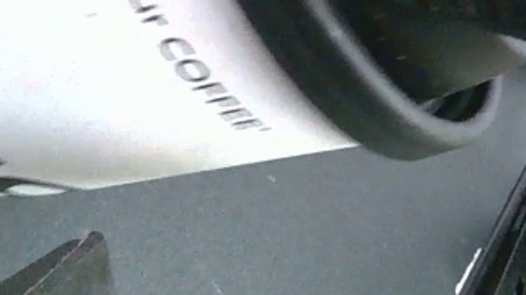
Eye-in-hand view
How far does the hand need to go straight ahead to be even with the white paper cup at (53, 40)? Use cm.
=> Around 0.7 centimeters.
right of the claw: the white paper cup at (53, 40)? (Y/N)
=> N.
